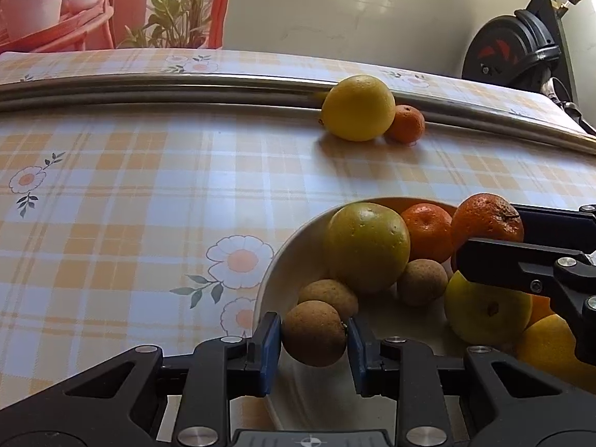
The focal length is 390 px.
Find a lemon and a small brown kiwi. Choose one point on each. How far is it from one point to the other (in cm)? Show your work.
Lemon: at (358, 110), depth ≈ 30.0 cm
Small brown kiwi: at (314, 339), depth ≈ 13.8 cm
Gap across the image ≈ 14.1 cm
Depth gap = 30.0 - 13.8 = 16.2 cm
Straight-line distance = √(gap across the image² + depth gap²) = √(14.1² + 16.2²) = 21.5 cm
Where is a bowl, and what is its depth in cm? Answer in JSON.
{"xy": [308, 398], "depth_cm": 16.0}
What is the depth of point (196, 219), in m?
0.235
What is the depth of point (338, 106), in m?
0.301
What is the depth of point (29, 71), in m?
0.347
